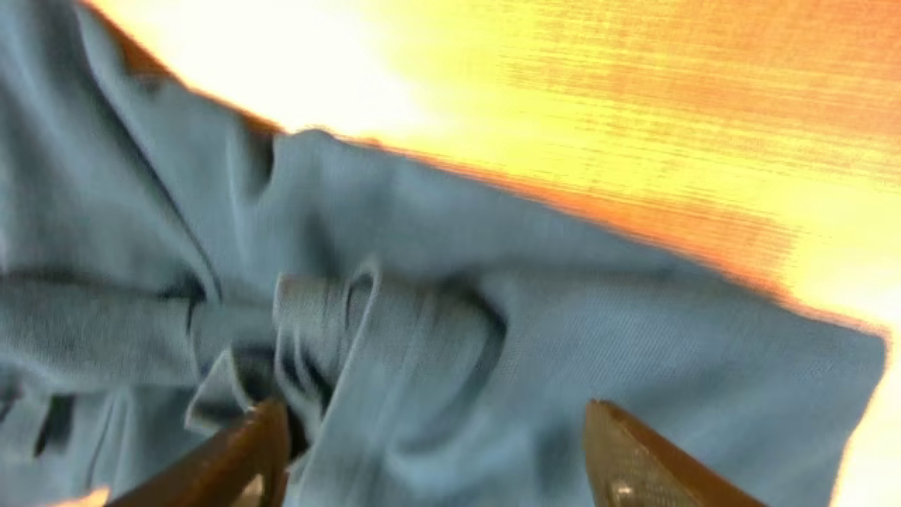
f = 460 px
From the lens, the dark garment at pixel x=437, y=354 is about 7 inches away.
